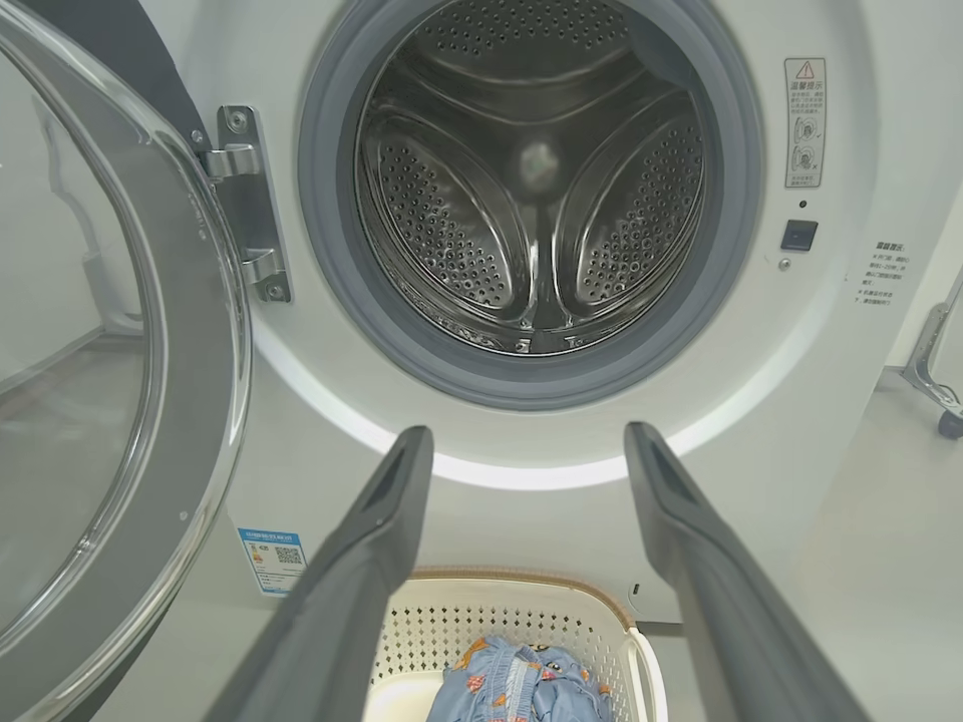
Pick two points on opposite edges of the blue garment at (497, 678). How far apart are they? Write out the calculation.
Real size ≈ 14.1 cm
Endpoints: (444, 678), (594, 678)
Size in the image = 594 − 444 = 150 px
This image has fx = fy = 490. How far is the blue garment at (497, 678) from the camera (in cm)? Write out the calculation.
Distance = focal length × real size / size in the image = 490 × 14.1 / 150 = 46.1 cm
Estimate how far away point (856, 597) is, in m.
0.642
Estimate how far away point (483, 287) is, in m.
0.724
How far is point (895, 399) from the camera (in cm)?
111.2
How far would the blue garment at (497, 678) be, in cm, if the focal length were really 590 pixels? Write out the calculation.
Distance = focal length × real size / size in the image = 590 × 14.1 / 150 = 55.5 cm
